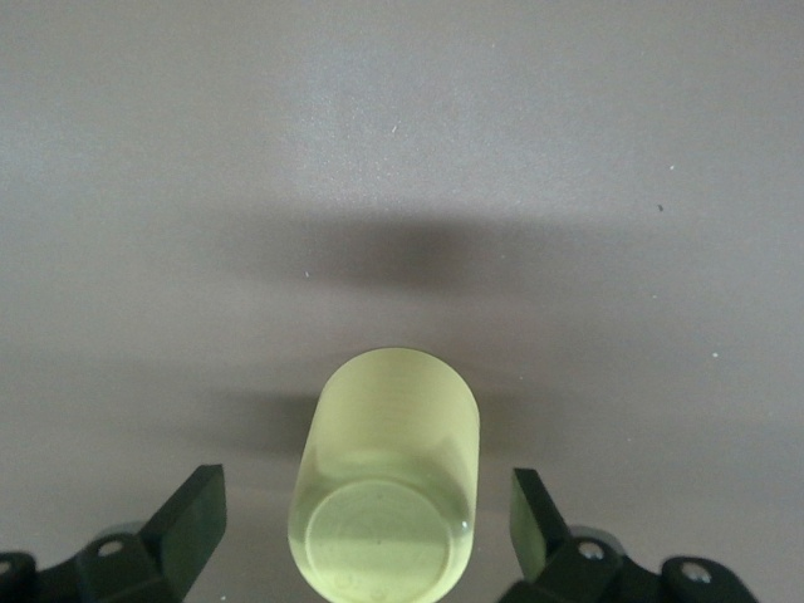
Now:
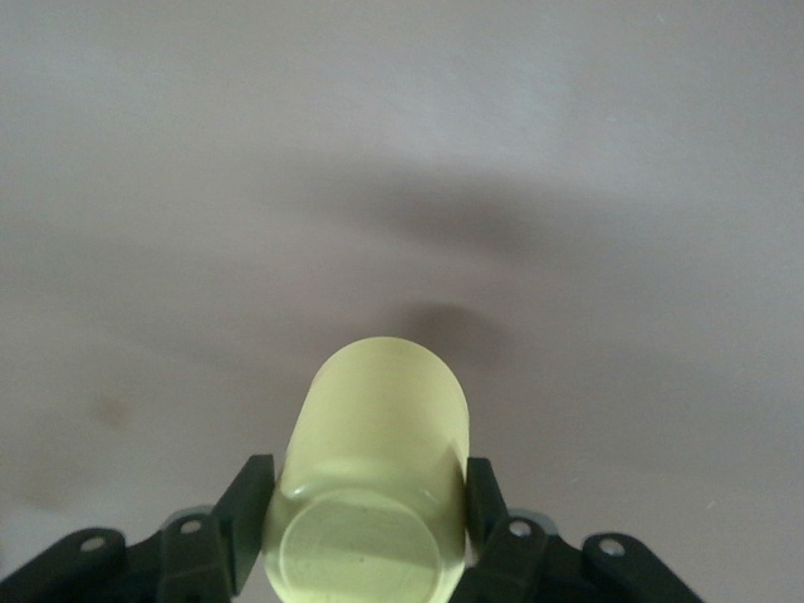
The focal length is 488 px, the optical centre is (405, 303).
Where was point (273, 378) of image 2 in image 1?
[21, 530]
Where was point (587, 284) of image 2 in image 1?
[408, 351]
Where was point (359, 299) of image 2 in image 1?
[117, 408]
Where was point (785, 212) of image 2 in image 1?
[640, 227]
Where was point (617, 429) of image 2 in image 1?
[489, 539]
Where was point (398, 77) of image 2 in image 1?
[110, 108]
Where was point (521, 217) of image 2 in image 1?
[305, 274]
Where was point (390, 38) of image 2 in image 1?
[88, 57]
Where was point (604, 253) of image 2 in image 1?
[422, 307]
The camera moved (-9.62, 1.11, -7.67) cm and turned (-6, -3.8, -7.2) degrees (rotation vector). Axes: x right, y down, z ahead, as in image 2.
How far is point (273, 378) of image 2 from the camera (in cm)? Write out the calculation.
Match in image 1: (21, 530)
Lens distortion: small
With the camera's turn undone = (21, 530) rotated by (6, 3.8, 7.2) degrees = (63, 418)
Shift in x = 63 − 273 = -210 px
Pixels from centre = 63 − 405 = -342 px
Depth = (focal length × move right − pixels from centre × move ahead) / shift = (488 × (-9.62) − (-342) × (-7.67)) / (-210) = (-4694.56 − 2623.14) / (-210) = -7317.7 / (-210) = 34.8 cm
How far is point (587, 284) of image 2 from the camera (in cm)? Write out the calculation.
Match in image 1: (408, 351)
Lens distortion: small
With the camera's turn undone = (408, 351) rotated by (6, 3.8, 7.2) degrees = (437, 302)
Shift in x = 437 − 587 = -150 px
Pixels from centre = 437 − 405 = 32 px
Depth = (focal length × move right − pixels from centre × move ahead) / shift = (488 × (-9.62) − 32 × (-7.67)) / (-150) = (-4694.56 − (-245.44)) / (-150) = -4449.12 / (-150) = 29.7 cm
